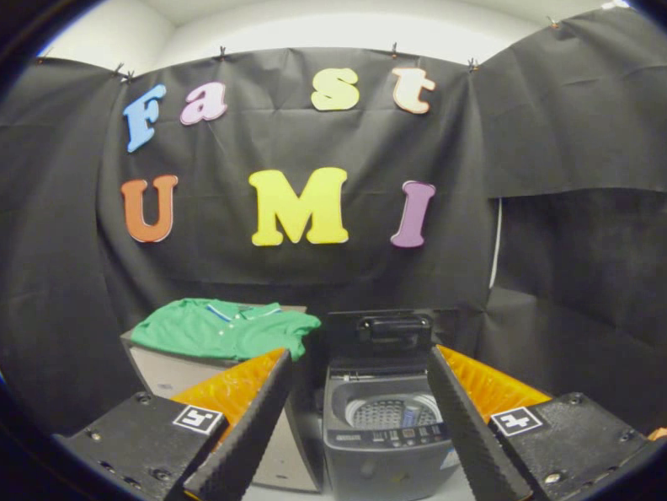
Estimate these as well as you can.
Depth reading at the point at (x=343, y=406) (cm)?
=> 63.8 centimeters
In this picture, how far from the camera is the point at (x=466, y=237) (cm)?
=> 100.3 centimeters
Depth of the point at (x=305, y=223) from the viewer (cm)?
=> 100.8 centimeters
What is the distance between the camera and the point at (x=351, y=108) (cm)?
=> 93.6 centimeters
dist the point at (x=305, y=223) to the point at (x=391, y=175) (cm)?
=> 39.4 centimeters
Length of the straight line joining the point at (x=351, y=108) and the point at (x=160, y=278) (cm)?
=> 113.3 centimeters
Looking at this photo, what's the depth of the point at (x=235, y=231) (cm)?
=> 99.9 centimeters
